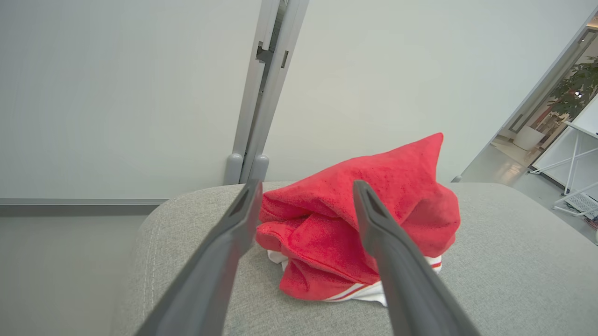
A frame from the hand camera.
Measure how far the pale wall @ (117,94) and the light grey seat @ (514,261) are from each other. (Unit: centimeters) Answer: Around 72.0 centimeters.
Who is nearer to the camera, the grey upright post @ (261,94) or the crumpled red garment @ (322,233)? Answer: The crumpled red garment, by the look of it.
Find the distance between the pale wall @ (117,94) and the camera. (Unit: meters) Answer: 0.401 meters, roughly.
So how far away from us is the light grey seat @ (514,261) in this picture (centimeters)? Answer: Maybe 33.9 centimeters.
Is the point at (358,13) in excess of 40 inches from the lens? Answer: no
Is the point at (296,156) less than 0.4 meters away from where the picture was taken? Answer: no
